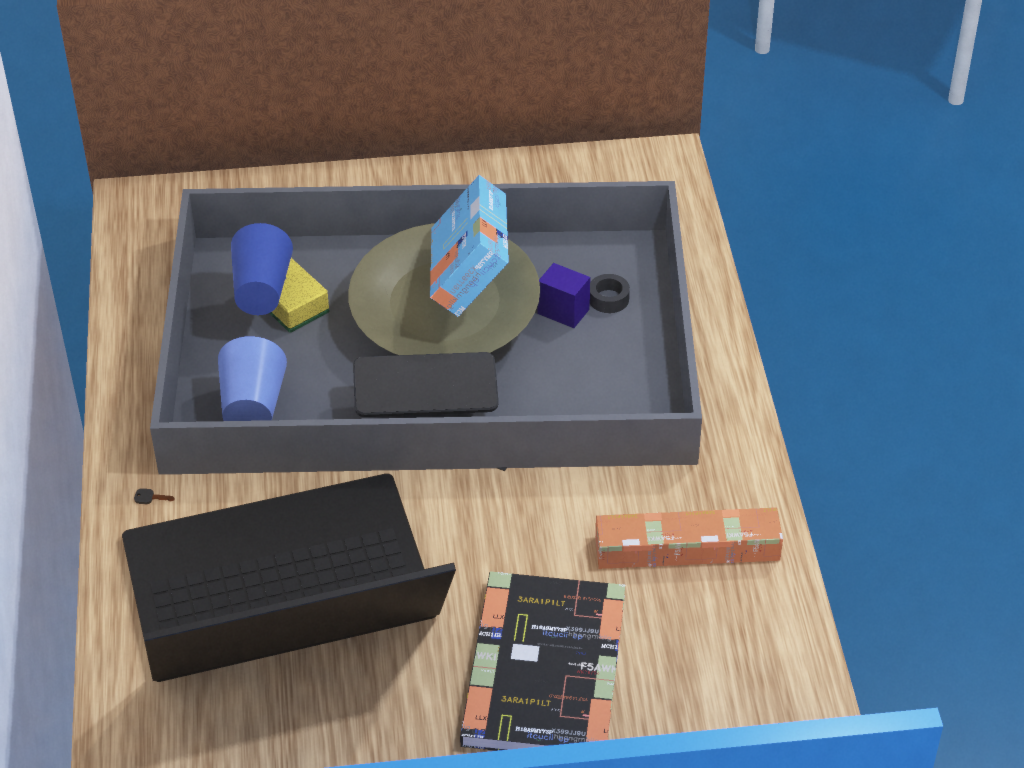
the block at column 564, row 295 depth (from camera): 2.47 metres
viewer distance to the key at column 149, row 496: 2.31 metres
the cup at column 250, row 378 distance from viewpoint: 2.34 metres
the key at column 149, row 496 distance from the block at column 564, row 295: 0.53 metres
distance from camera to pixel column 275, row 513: 2.29 metres
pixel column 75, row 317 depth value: 3.51 metres
